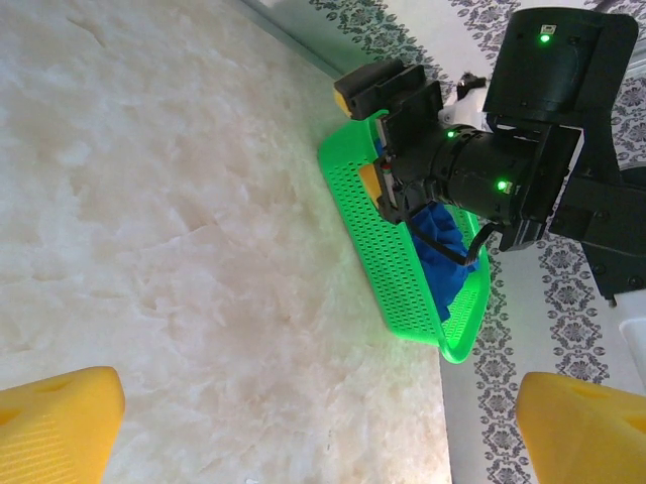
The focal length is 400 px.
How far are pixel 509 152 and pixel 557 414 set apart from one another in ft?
0.669

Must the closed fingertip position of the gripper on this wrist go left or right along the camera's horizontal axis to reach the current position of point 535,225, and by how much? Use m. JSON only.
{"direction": "right", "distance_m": 0.137}

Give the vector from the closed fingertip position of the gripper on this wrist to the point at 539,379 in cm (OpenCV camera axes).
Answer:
(4.8, -0.5, -0.7)

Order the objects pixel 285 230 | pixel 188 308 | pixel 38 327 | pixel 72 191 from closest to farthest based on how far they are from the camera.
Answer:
pixel 38 327 < pixel 72 191 < pixel 188 308 < pixel 285 230

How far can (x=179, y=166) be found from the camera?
35.1 centimetres

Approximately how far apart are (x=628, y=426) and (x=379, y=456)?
50.8cm

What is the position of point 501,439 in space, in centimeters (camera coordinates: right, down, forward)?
(32.1, 33.7, 68.3)

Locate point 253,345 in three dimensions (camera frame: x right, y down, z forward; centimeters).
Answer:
(-6.0, 9.6, 38.3)

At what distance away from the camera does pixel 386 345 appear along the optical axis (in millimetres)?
568

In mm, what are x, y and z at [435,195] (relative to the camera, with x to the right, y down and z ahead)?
(88, -37, 292)

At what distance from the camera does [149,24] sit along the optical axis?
0.351 meters

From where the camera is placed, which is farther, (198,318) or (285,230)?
(285,230)

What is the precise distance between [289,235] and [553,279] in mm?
484

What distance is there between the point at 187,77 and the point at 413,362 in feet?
1.658

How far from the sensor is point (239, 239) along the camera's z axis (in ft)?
1.282

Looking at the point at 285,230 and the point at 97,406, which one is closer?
the point at 97,406

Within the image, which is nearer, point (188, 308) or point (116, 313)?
point (116, 313)

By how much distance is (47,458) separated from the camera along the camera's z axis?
0.231 ft

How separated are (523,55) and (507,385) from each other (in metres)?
0.621

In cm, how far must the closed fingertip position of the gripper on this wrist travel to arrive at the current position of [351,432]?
42.9

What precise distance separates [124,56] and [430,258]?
41.9cm

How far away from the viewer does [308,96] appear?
1.709ft

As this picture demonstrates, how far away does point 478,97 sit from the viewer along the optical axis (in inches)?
13.05

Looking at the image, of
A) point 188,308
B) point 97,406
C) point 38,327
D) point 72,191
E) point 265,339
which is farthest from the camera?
point 265,339

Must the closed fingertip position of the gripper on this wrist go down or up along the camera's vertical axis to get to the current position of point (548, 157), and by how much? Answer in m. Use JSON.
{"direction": "up", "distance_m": 0.086}

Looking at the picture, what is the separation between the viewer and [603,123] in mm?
215

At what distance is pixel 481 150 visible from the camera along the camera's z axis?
25.8 cm
